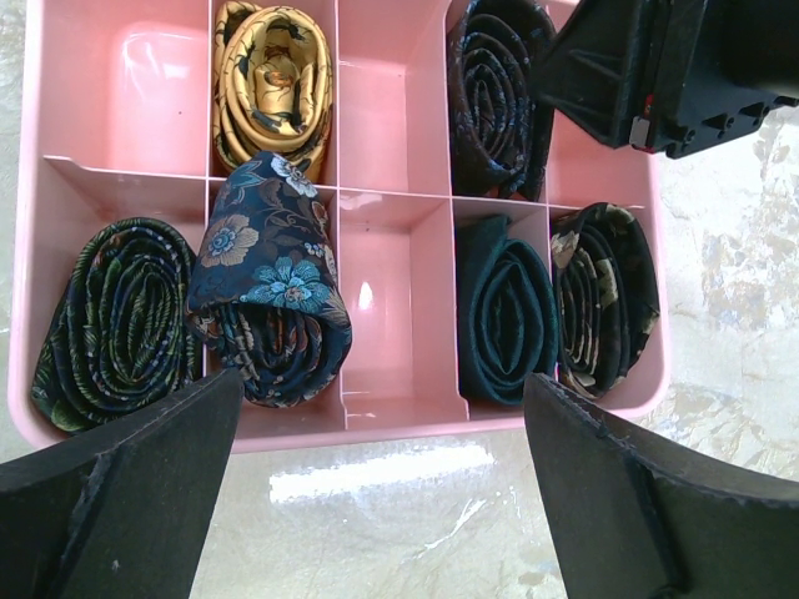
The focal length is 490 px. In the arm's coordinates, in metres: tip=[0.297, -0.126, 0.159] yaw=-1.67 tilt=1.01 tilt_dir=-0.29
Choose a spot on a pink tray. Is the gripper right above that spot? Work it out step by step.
Pink tray: pixel (117, 71)
Where the gripper would land: (340, 379)
Error right in the image ≈ -0.117 m
Error up in the image ≈ 0.167 m
Image right, in the arm's axes = (cos(yaw), sin(yaw)) = (cos(-1.67), sin(-1.67)) = (-0.099, -0.995)
Image up, in the arm's axes = (-sin(yaw), cos(yaw)) = (0.995, -0.099)
Move = error right × image right + error up × image up = -0.117 × (-0.099, -0.995) + 0.167 × (0.995, -0.099) = (0.178, 0.100) m
Goal = tip + move = (0.297, -0.126) + (0.178, 0.100) = (0.475, -0.026) m
Length of the move = √(0.178² + 0.100²) = 0.204 m
Lined up (within 0.02 m)? 0.204 ≥ 0.02, so no
